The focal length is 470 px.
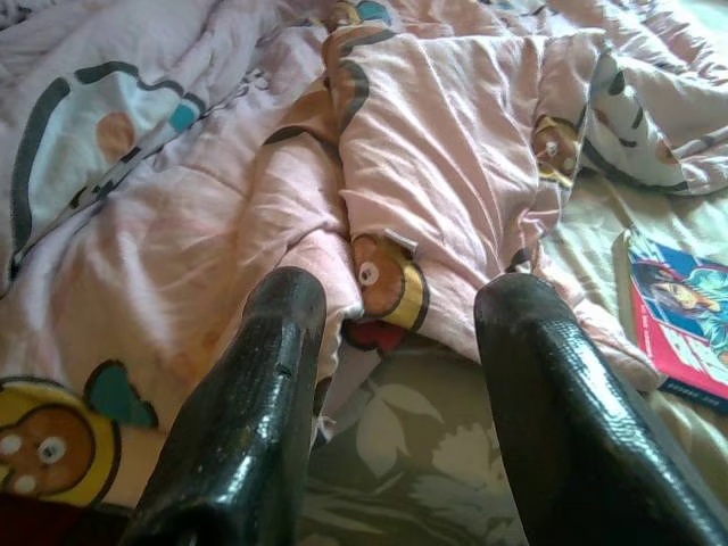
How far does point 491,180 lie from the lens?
1.105 feet

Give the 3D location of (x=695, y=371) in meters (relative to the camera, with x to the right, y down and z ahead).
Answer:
(0.220, 0.066, 0.301)

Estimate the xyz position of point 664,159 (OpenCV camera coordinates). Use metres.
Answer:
(0.291, -0.109, 0.439)

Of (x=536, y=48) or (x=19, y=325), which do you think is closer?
(x=19, y=325)

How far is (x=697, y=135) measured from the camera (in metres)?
0.49

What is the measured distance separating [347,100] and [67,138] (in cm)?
18.2

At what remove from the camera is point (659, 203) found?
0.46 metres

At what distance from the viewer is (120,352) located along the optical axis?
0.26 metres

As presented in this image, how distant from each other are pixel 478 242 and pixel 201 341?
0.599 feet

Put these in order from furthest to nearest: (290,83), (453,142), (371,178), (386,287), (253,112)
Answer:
1. (290,83)
2. (253,112)
3. (453,142)
4. (371,178)
5. (386,287)

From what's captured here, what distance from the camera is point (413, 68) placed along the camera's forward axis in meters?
0.35

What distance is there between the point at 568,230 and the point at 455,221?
0.16 metres

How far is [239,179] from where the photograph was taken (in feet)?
1.05

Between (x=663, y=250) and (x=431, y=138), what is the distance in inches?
9.19

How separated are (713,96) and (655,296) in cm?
29.7

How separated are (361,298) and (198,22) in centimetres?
34.0

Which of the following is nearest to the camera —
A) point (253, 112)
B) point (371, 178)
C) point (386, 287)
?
point (386, 287)

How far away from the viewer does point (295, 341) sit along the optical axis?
0.235ft

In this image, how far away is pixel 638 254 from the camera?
37.4cm

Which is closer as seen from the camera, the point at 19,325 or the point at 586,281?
the point at 19,325

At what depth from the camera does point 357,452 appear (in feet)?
0.91

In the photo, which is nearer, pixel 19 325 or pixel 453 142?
pixel 19 325

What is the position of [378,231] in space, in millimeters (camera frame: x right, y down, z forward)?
(7, -23, 261)
